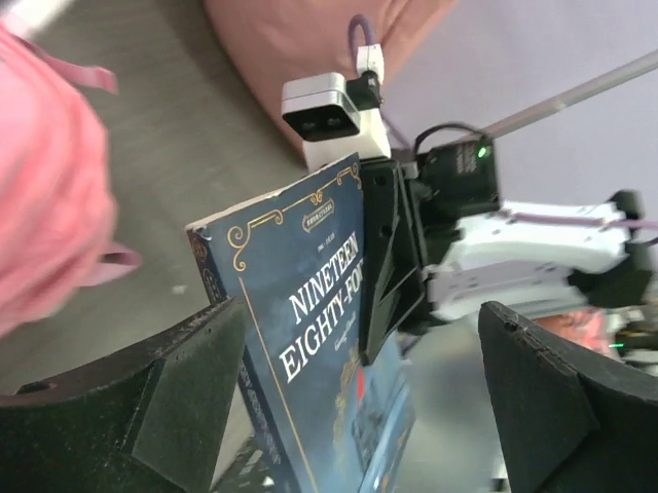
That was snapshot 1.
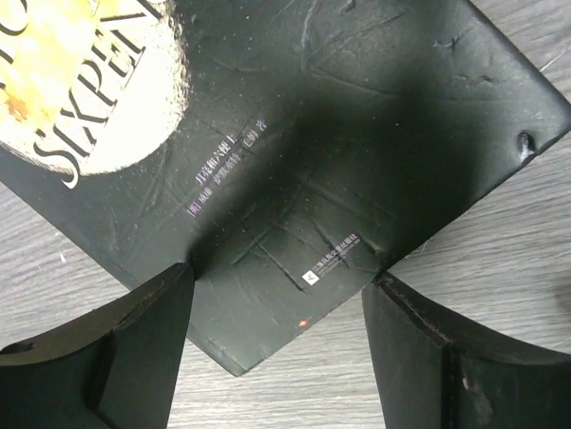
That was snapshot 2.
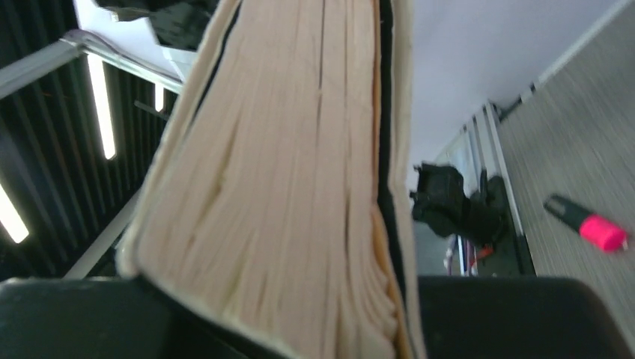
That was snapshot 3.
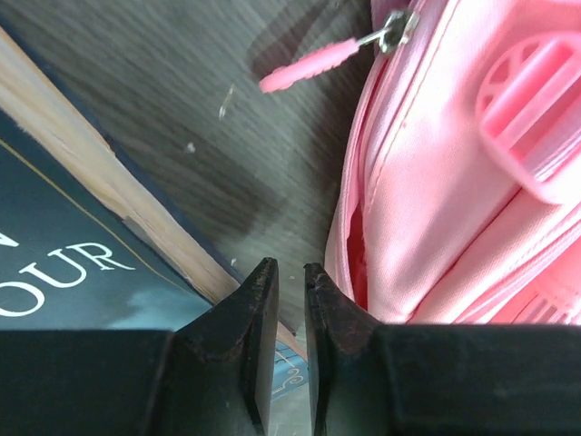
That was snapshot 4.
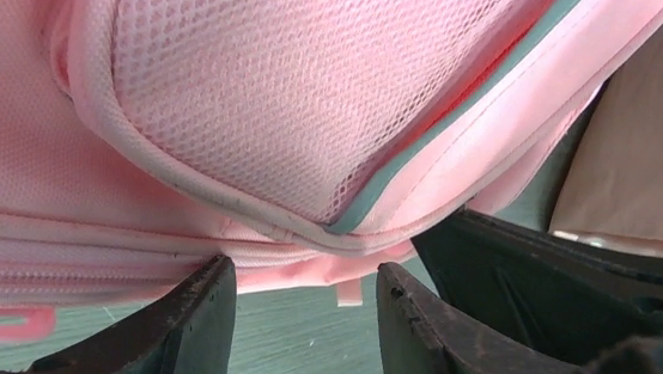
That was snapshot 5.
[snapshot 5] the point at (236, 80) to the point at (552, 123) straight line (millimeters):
118
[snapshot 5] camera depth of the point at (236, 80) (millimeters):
96
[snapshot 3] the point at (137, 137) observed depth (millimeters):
3063
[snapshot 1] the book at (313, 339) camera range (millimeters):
215
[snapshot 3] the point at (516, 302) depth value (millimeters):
62
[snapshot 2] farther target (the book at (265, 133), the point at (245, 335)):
point at (245, 335)
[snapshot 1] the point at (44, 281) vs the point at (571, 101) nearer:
point at (44, 281)
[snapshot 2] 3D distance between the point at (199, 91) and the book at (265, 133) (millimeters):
23
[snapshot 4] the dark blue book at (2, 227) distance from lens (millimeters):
109
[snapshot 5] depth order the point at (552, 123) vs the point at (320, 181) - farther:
point at (552, 123)
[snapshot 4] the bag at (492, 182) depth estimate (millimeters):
107
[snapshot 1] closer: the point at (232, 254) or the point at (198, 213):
point at (232, 254)
